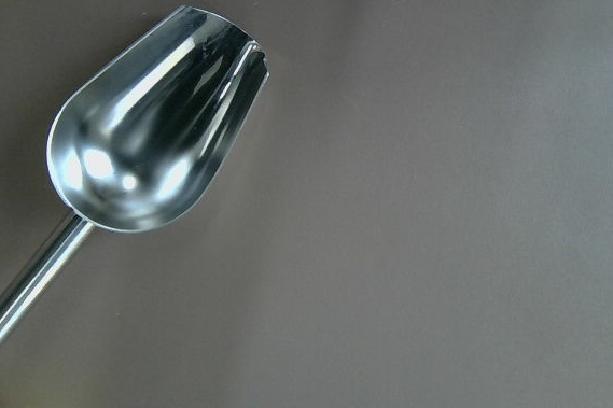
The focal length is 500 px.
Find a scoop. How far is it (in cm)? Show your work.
Pixel: (139, 141)
Edges: (54, 122), (147, 229)
Size in the image = √((147 - 54)² + (229 - 122)²) = 142 px
Physical size ≈ 8.2 cm
Depth = focal length × physical size / size in the image = 500 × 8.2 / 142 = 28.9 cm
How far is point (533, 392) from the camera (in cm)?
32.7
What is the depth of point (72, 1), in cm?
33.1
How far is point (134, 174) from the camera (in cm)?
29.9
